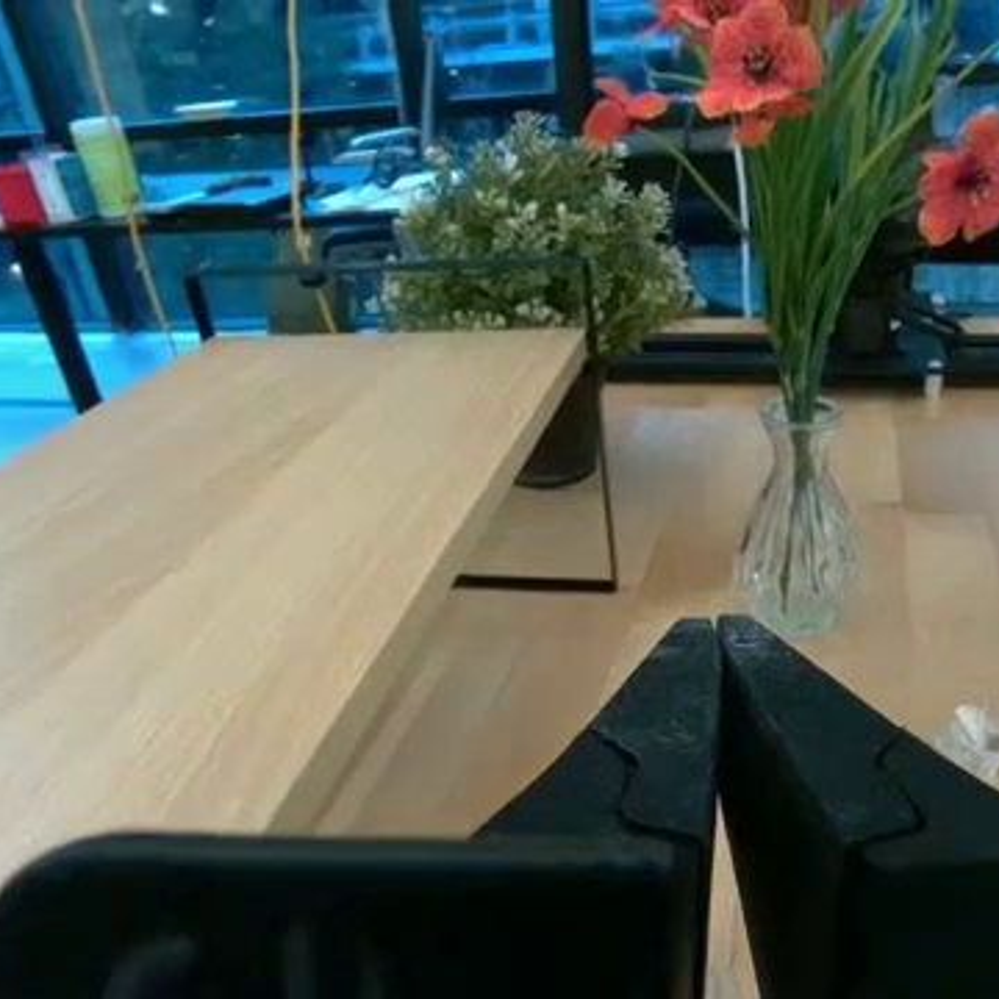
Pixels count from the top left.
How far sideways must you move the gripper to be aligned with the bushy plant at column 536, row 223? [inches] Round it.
Left: 2 in
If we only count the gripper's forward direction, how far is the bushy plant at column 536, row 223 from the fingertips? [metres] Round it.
Approx. 0.42 m
